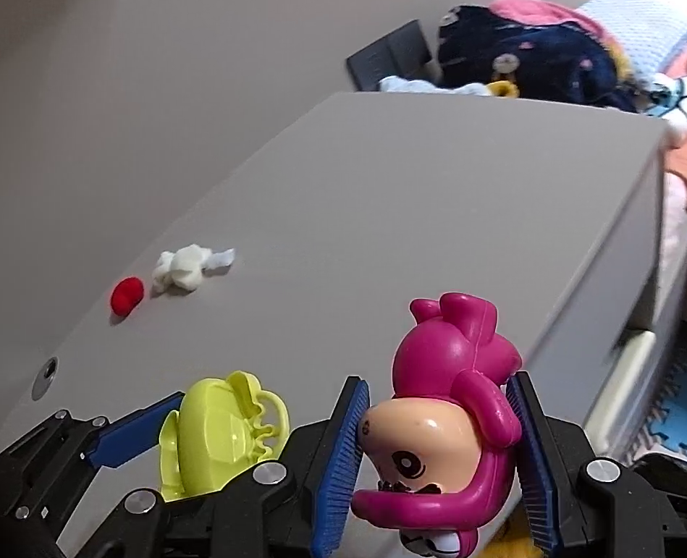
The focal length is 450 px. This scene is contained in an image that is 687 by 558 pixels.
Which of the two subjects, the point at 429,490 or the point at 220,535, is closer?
the point at 220,535

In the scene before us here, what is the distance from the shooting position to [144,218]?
22.11 inches

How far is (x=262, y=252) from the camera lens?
420mm

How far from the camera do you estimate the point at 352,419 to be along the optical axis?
105 millimetres

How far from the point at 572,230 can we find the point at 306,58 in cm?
51.2

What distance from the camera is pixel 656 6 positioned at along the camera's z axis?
0.75 m

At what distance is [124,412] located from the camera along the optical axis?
35.7 cm

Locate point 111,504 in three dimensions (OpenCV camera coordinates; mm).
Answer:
(-196, 176, 290)

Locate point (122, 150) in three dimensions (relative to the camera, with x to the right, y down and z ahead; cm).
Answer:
(-29.3, -16.0, 51.1)

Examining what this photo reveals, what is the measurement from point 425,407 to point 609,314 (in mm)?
315

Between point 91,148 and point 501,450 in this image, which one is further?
point 91,148

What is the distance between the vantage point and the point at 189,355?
36.6cm

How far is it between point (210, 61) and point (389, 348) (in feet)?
1.57

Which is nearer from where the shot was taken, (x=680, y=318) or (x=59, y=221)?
(x=59, y=221)

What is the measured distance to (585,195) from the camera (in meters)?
0.29

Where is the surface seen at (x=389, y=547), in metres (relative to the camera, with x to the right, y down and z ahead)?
(0.017, 0.134, 0.194)

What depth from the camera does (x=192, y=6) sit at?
489 millimetres

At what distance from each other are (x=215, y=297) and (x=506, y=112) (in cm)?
33.9

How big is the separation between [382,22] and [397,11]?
1.66 inches

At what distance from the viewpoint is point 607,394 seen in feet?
1.55

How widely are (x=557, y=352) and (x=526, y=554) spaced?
665 mm

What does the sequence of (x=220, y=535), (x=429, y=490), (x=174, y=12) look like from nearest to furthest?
(x=220, y=535)
(x=429, y=490)
(x=174, y=12)

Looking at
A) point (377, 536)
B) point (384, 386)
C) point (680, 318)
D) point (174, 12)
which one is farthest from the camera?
point (680, 318)
